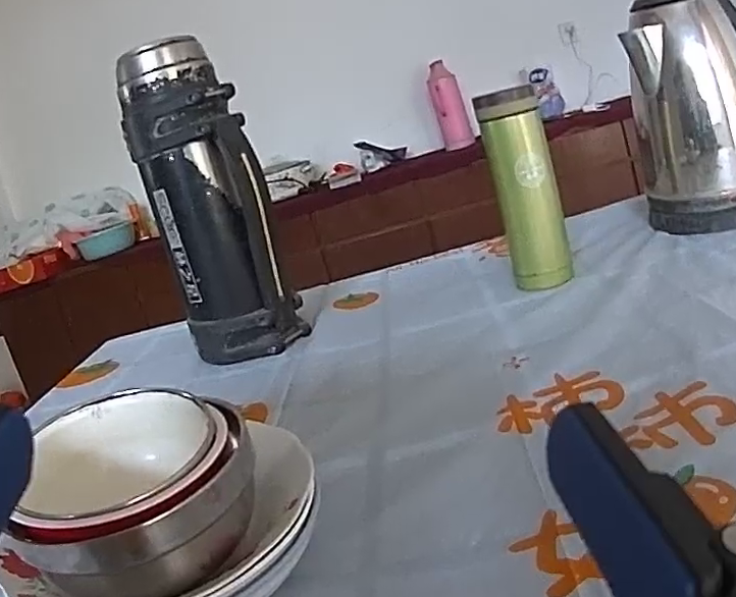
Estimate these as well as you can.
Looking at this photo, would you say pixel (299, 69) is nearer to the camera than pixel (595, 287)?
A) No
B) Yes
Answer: A
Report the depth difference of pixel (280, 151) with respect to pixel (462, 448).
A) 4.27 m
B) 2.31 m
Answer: B
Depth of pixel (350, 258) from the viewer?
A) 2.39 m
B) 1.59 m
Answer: A
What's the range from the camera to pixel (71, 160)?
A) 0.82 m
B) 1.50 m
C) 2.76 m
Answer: C
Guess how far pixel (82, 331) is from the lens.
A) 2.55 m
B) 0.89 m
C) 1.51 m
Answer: A
